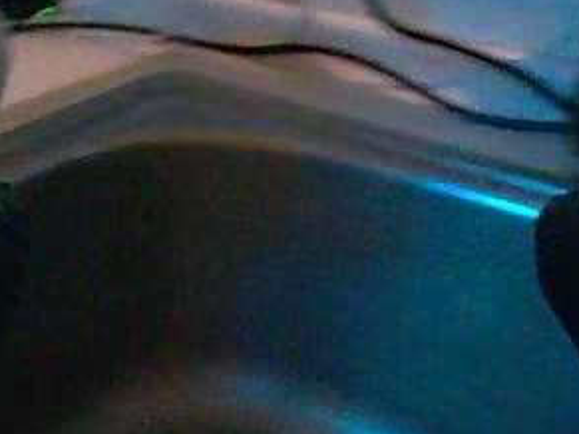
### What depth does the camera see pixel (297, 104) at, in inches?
18.6 in

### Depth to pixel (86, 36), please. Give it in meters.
0.549 m

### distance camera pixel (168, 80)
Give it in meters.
0.491 m

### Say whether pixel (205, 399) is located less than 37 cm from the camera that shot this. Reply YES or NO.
NO

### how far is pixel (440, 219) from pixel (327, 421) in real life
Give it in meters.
0.144 m

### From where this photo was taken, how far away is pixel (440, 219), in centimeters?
41.3 cm

